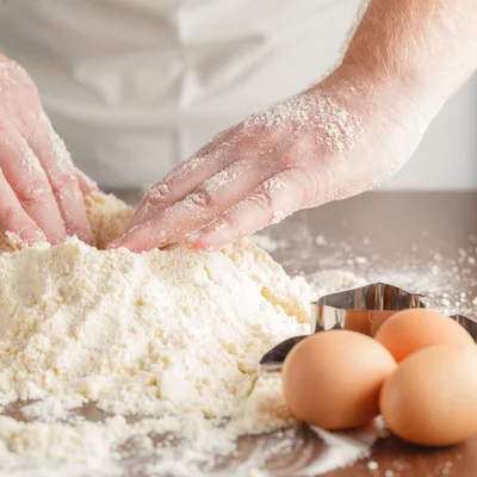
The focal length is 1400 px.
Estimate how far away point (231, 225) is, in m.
0.745
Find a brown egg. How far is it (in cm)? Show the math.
Pixel: (335, 378)
Edges: (285, 397), (391, 357)
Size in pixels = √((391 - 285)² + (397 - 357)²) = 113 px
Real size ≈ 5.2 cm
Depth = focal length · real size / size in pixels = 1400 · 5.2 / 113 = 64.4 cm
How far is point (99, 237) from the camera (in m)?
0.841
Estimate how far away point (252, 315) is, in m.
0.746
